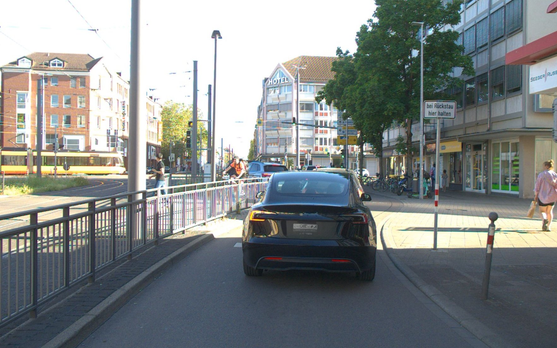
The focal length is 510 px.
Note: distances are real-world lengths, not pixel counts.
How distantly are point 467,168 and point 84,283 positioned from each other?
30702mm

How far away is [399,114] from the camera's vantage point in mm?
28358

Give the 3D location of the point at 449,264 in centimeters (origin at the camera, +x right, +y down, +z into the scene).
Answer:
(270, 136, 812)

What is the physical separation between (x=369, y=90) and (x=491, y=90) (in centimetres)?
761

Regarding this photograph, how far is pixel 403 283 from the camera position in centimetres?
706

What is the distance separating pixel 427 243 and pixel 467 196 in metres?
17.9

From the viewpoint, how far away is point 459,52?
2760 cm

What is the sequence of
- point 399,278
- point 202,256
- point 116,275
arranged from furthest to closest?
point 202,256 > point 399,278 > point 116,275

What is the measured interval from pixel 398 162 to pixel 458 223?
1341 inches

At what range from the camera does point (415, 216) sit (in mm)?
15834

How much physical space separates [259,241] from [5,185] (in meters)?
25.2

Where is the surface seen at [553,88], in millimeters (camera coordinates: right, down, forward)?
(4769, -1416, 8845)

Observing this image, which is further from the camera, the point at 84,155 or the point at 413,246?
the point at 84,155

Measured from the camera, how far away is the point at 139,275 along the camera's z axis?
6548 millimetres

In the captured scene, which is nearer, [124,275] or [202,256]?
[124,275]

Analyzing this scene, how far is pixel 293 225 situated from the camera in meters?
6.39

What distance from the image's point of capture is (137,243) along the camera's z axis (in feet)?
25.1

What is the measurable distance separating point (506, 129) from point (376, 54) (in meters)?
7.95

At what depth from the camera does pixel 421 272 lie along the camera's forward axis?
740cm

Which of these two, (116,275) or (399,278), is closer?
(116,275)

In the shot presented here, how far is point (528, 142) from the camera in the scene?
2558cm

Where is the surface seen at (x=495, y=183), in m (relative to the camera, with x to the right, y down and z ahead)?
(12.31, 0.50, 29.04)

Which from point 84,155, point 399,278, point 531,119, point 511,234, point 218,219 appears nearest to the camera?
point 399,278
